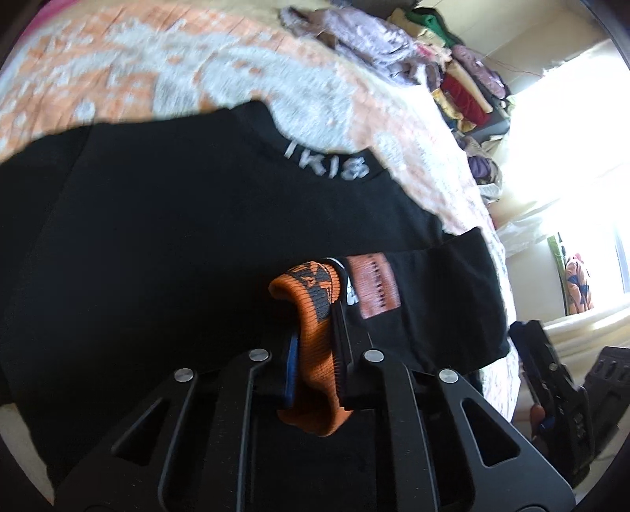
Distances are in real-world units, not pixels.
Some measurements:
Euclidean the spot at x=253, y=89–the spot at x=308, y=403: 26.6cm
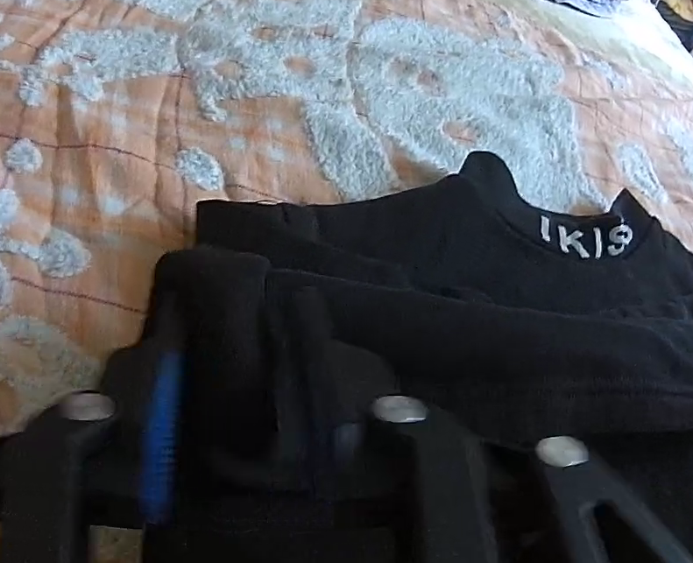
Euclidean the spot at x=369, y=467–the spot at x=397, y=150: 24.1cm
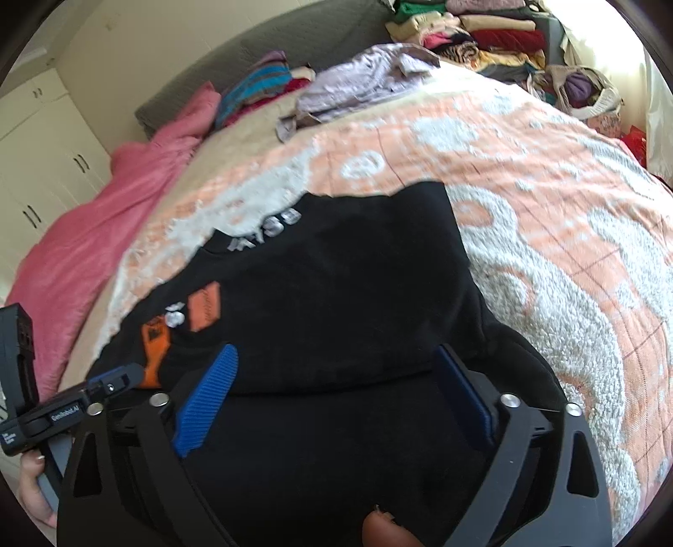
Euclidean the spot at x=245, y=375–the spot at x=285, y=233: 15.0cm
